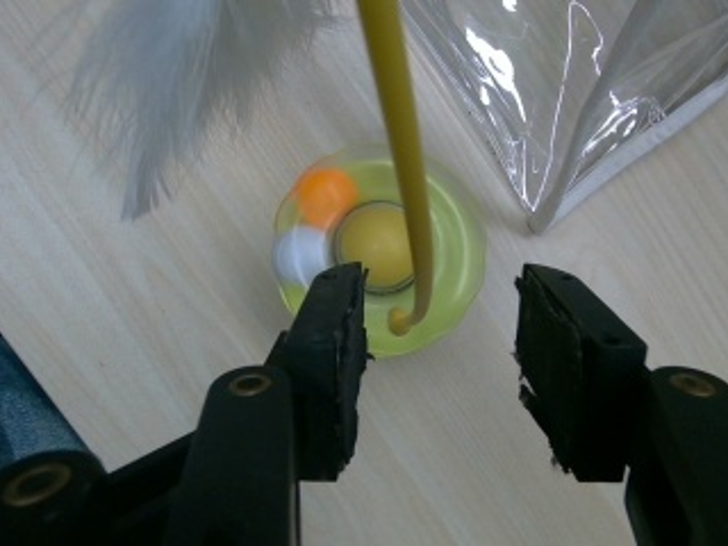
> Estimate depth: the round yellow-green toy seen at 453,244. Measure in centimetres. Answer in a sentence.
The camera is 20.6 cm from the round yellow-green toy seen at 453,244.
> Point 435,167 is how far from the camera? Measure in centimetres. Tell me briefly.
About 25.5 cm from the camera.
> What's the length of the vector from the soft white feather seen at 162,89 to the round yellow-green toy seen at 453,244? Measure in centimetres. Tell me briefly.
Approximately 15.5 cm.
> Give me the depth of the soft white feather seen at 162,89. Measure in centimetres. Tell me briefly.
23.8 cm.
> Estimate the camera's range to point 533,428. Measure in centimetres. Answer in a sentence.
The depth is 25.8 cm.
